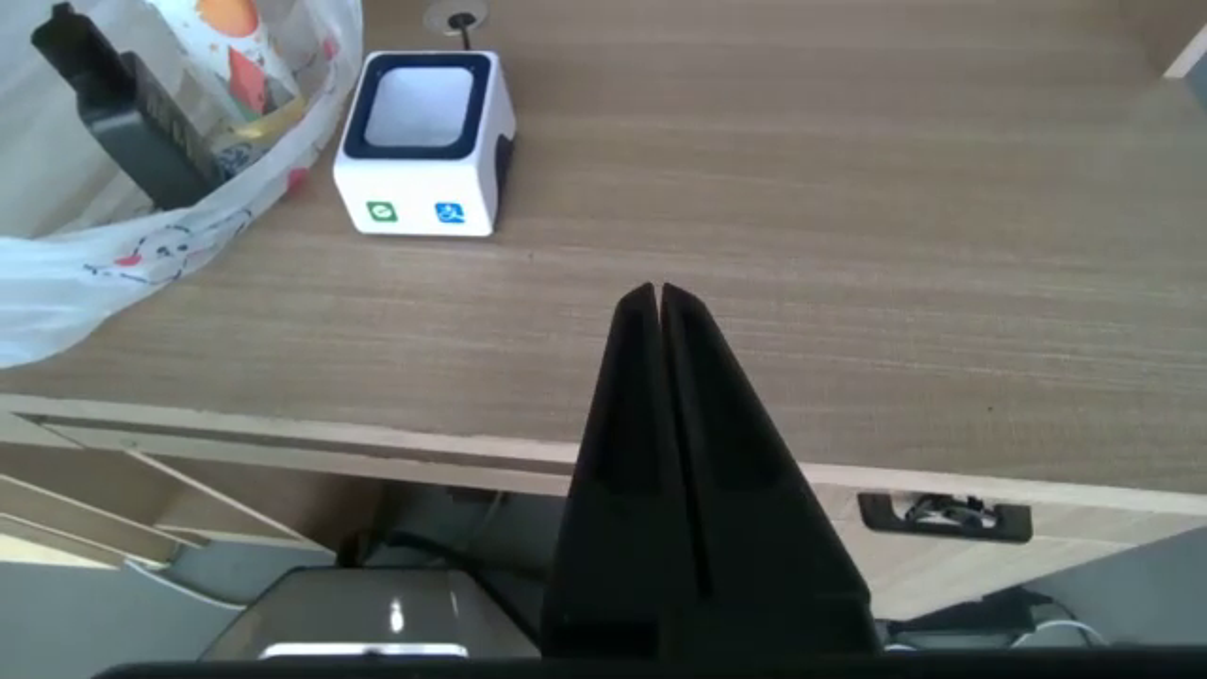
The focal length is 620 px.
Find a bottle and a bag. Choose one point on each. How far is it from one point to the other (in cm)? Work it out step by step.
Bottle: at (136, 121), depth ≈ 35.9 cm
Bag: at (82, 270), depth ≈ 34.7 cm
Offset across the image ≈ 9.2 cm
Depth offset = 35.9 - 34.7 = 1.2 cm
Distance = sqrt(offset across the image^2 + depth offset^2) = sqrt(9.2^2 + 1.2^2) = 9.3 cm
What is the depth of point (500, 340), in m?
0.37
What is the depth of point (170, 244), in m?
0.38
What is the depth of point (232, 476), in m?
0.69
